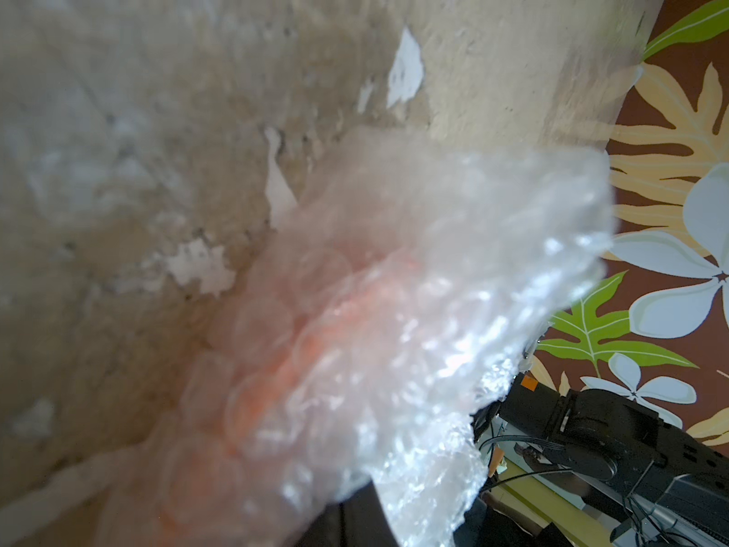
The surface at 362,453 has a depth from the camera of 2.3 in.
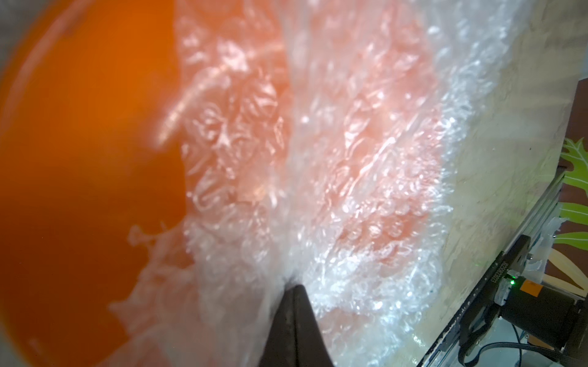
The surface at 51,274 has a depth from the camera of 2.3 in.
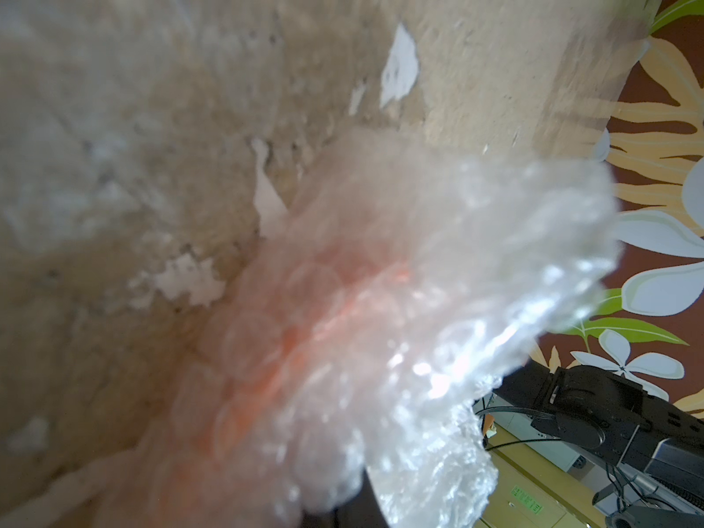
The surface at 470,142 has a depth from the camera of 4.5 in.
